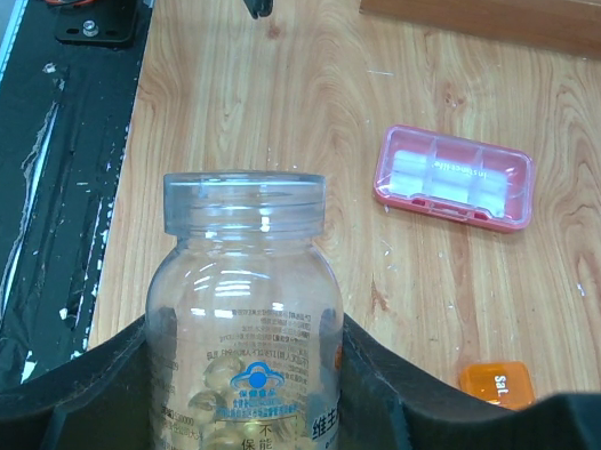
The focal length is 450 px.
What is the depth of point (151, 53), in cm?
39.6
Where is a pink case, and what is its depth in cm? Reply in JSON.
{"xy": [432, 173], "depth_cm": 34.0}
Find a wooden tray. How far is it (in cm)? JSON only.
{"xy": [584, 23], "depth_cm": 36.9}
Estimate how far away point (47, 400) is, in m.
0.074
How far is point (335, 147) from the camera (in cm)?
36.3
